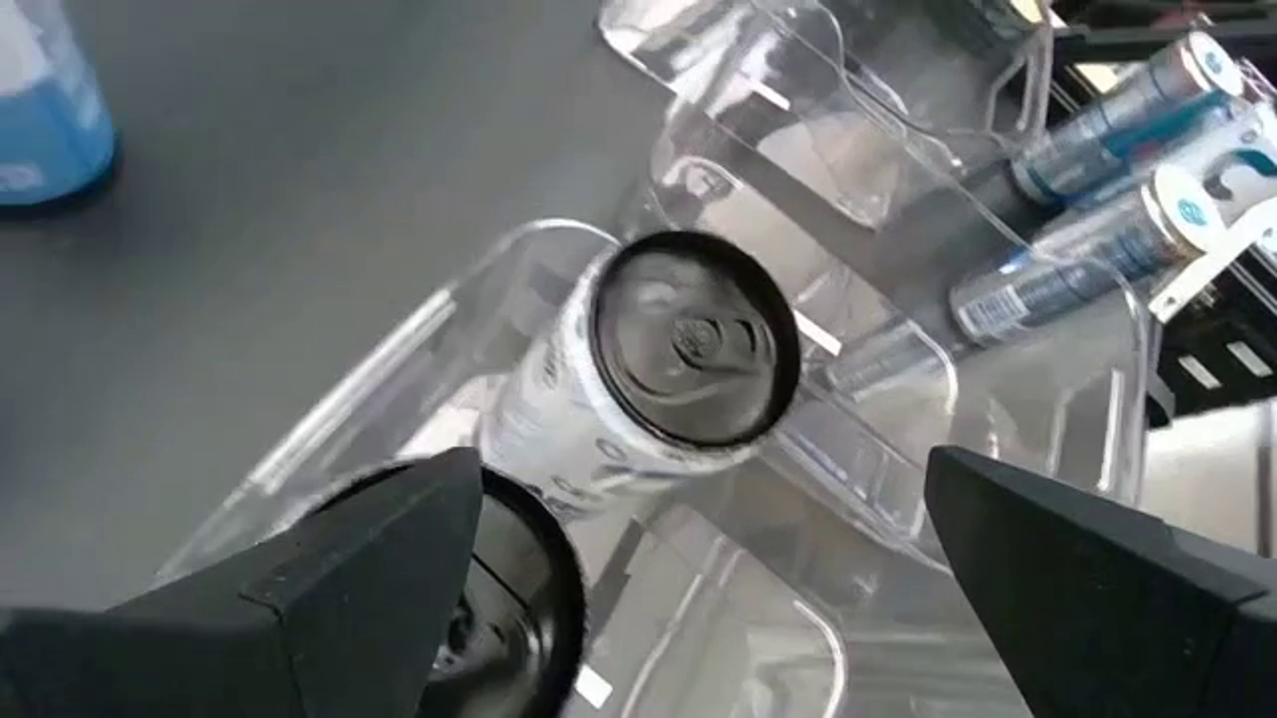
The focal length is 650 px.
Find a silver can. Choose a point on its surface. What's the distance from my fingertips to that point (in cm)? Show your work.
Where the fingertips would meet: pixel (703, 478), depth ≈ 11.0 cm
Silver can: pixel (1168, 98), depth ≈ 42.9 cm
Forward = object depth − fingertip depth = 42.9 − 11.0 = 31.9 cm
Right of the fingertips ≈ 34.2 cm
Down from the fingertips ≈ -19.8 cm
Distance = √(forward² + right² + down²) = √(31.9² + 34.2² + (-19.8)²) = 50.8 cm
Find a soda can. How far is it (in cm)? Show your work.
Location: (645, 397)
Edge pixels: (559, 316), (751, 456)
Apparent span = √((751 − 559)² + (456 − 316)²) = 238 px
Actual span ≈ 5.2 cm
Depth = focal length × actual span / apparent span = 650 × 5.2 / 238 = 14.2 cm
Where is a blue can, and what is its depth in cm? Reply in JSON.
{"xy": [54, 120], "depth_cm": 21.4}
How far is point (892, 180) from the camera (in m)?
0.455
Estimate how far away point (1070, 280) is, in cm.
36.4
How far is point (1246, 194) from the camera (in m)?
0.391
